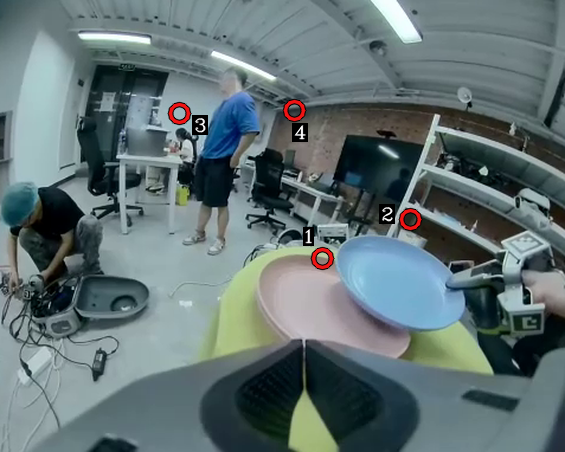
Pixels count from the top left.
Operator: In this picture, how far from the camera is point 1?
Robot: 0.38 meters
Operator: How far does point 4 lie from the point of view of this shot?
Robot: 4.43 meters
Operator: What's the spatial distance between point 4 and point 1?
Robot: 5.14 meters
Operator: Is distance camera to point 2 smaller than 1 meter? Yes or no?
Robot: no
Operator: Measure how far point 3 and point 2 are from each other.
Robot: 5.35 meters
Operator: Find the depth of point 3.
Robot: 3.89 meters
